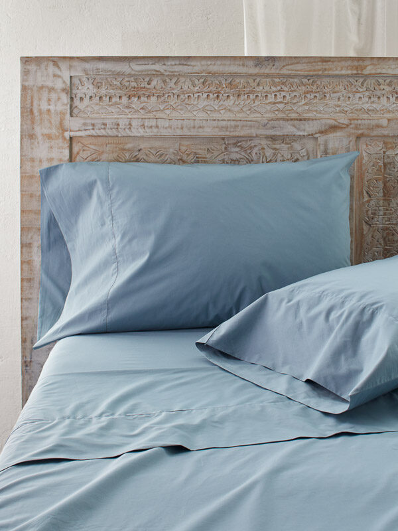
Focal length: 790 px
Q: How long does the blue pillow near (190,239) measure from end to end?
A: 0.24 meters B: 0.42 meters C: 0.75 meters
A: C
